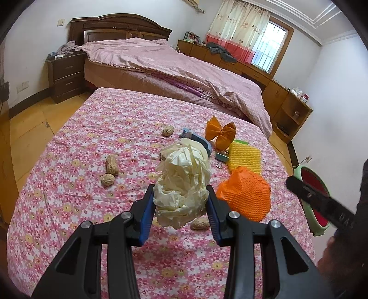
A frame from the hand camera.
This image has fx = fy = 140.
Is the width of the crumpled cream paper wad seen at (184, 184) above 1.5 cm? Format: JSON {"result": true}
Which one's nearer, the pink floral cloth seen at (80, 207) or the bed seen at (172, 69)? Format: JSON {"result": "pink floral cloth"}
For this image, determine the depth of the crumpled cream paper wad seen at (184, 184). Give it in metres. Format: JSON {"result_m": 0.097}
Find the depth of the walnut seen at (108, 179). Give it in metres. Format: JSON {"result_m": 0.166}
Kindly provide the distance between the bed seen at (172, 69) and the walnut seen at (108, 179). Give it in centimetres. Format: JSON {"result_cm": 97.0}
